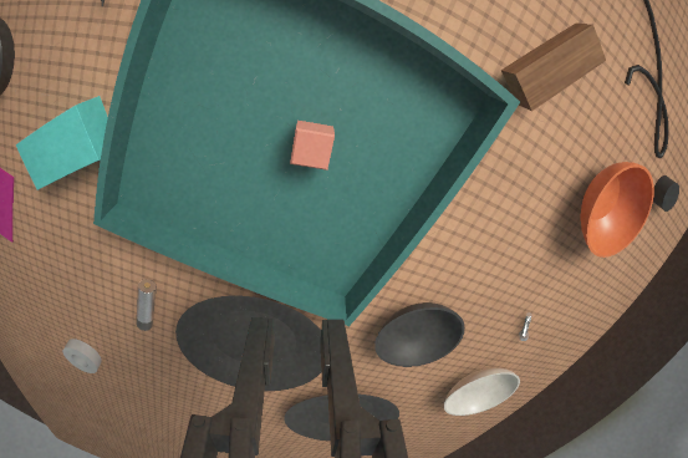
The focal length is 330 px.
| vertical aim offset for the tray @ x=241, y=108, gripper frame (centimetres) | 8.6 up |
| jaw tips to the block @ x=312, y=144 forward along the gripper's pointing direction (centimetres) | 10.9 |
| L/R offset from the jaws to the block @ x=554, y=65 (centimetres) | 19.1 right |
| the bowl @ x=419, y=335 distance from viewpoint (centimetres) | 36.5 |
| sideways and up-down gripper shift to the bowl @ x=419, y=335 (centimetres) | 14.1 right, 16.1 down |
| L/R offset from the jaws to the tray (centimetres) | 4.3 left |
